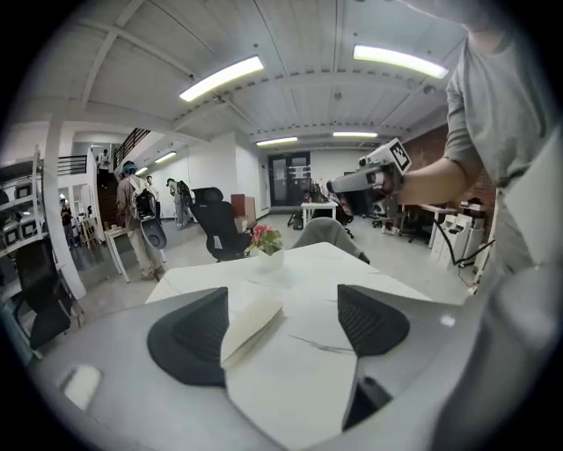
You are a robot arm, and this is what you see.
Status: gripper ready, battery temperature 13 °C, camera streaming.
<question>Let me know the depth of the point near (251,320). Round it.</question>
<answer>0.2 m</answer>
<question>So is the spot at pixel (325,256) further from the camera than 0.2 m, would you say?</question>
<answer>Yes</answer>
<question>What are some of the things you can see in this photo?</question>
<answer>Table, office chairs, flowers, people, ceiling lights</answer>
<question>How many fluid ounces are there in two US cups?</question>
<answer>Two US cups hold 16 US fluid ounces.</answer>
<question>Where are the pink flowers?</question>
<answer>In a pot on the white table</answer>
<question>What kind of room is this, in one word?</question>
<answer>Office</answer>
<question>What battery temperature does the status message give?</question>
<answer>13 °C</answer>
